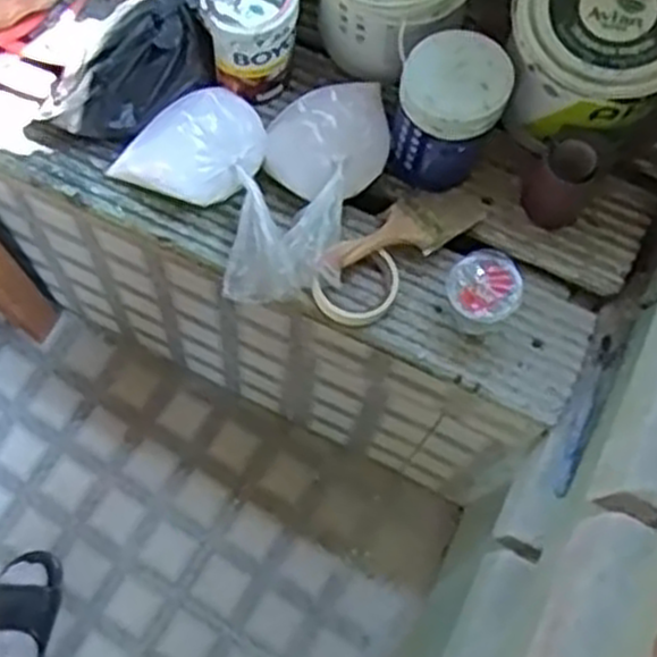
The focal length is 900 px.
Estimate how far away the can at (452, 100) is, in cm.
98.6
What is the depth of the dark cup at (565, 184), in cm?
99.0
